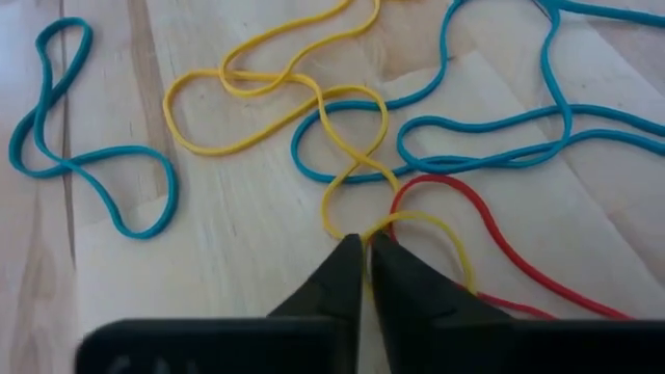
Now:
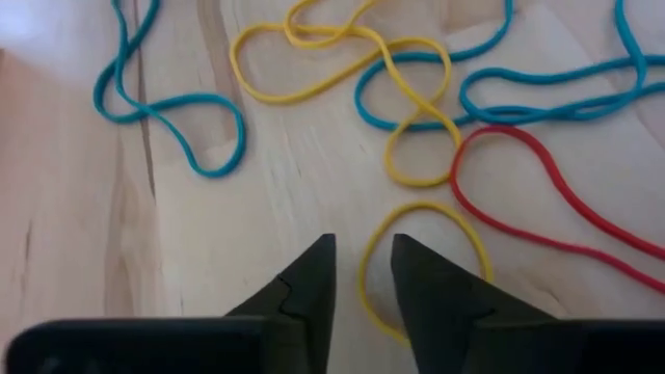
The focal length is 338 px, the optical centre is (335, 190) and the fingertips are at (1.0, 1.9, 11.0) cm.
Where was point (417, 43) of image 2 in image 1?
[354, 91]
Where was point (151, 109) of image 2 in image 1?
[73, 164]
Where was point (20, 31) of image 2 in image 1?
out of view
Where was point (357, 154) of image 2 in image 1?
[295, 208]
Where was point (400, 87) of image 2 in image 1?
[334, 141]
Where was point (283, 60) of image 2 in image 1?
[219, 109]
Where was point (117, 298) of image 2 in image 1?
out of view
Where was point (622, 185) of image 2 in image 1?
[557, 234]
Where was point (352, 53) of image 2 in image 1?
[291, 100]
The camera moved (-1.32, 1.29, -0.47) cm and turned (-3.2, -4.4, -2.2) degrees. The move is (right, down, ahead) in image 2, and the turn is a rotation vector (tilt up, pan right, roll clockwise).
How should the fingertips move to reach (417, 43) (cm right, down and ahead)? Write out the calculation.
In image 1: (354, 91)
Lens distortion: small
Corrected for the turn = (354, 91) rotated by (3.2, 4.4, 2.2) degrees = (385, 71)
Parallax in x = 385 - 417 = -32 px
Pixels from centre = 385 - 335 = 50 px
Depth = (focal length * move right - pixels from centre * move ahead) / parallax = (338 * (-1.32) - 50 * (-0.47)) / (-32) = (-446.16 - (-23.5)) / (-32) = -422.66 / (-32) = 13.2 cm
Right of the camera = (x - centre x) * depth / focal length = (417 - 335) * 13.2 / 338 = 3.2 cm
Down from the camera = (y - centre y) * depth / focal length = (43 - 190) * 13.2 / 338 = -5.7 cm
Offset = (right, down, depth) - fingertips = (3.2, -5.7, 13.2) - (1.0, 1.9, 11.0) = (2.2, -7.6, 2.2) cm
If I closed now, would that point be between the fingertips? no
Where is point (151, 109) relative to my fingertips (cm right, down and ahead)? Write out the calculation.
In image 1: (73, 164)
Lens distortion: small
Corrected for the turn = (73, 164) rotated by (3.2, 4.4, 2.2) degrees = (112, 138)
Parallax in x = 112 - 151 = -39 px
Pixels from centre = 112 - 335 = -223 px
Depth = (focal length * move right - pixels from centre * move ahead) / parallax = (338 * (-1.32) - (-223) * (-0.47)) / (-39) = (-446.16 - 104.81) / (-39) = -550.97 / (-39) = 14.1 cm
Right of the camera = (x - centre x) * depth / focal length = (151 - 335) * 14.1 / 338 = -7.7 cm
Down from the camera = (y - centre y) * depth / focal length = (109 - 190) * 14.1 / 338 = -3.4 cm
Offset = (right, down, depth) - fingertips = (-7.7, -3.4, 14.1) - (1.0, 1.9, 11.0) = (-8.7, -5.3, 3.1) cm
If I closed now, would that point be between the fingertips? no
